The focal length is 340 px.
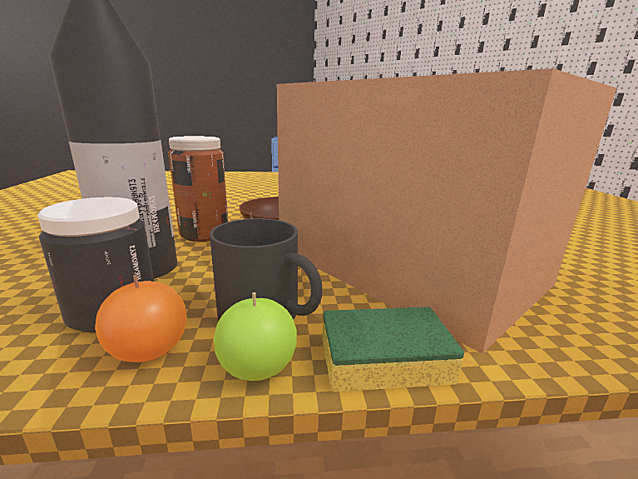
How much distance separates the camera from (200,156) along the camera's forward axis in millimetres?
472

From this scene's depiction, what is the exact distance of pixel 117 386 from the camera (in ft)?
0.812

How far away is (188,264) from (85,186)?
144mm

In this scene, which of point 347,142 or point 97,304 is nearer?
point 97,304

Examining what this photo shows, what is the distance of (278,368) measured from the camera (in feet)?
0.794

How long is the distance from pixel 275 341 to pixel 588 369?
257 millimetres

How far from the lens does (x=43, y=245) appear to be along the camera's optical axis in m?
0.276

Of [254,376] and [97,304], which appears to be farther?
[97,304]

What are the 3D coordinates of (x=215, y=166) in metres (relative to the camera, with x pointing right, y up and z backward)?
(-0.149, 0.105, -0.490)

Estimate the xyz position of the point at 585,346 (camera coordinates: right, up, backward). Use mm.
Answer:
(240, -97, -305)

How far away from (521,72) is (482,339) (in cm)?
20.6

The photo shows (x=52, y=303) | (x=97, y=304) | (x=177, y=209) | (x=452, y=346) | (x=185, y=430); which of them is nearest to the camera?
(x=185, y=430)

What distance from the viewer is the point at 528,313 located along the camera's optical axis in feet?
1.162

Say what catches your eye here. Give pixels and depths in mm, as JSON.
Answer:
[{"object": "jar", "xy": [198, 185], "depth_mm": 484}, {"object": "mug", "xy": [260, 265], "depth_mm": 286}, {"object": "sponge", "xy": [388, 349], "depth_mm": 247}]

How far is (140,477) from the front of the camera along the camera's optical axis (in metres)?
0.920

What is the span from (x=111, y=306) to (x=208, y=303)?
0.376ft

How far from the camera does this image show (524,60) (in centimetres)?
221.9

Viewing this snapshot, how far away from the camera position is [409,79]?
0.947 ft
